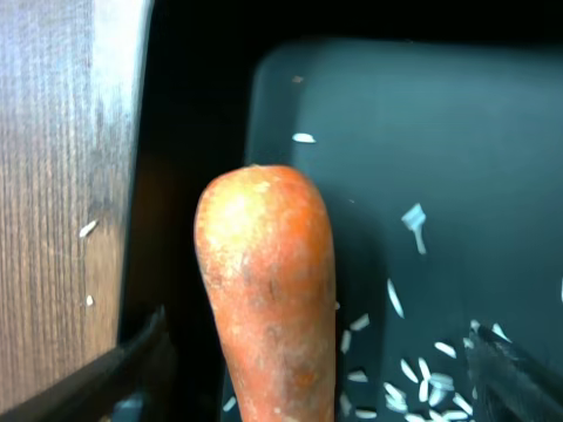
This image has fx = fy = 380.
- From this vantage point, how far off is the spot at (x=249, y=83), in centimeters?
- 12.6 cm.
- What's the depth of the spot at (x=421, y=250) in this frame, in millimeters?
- 114 mm.
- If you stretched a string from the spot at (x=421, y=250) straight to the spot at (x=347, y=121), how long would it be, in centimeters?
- 4.7 cm.
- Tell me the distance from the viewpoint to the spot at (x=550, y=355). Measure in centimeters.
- 10.3 cm.
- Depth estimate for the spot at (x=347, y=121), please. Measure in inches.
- 4.7 in.
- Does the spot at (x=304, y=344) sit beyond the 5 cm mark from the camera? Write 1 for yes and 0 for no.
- 1
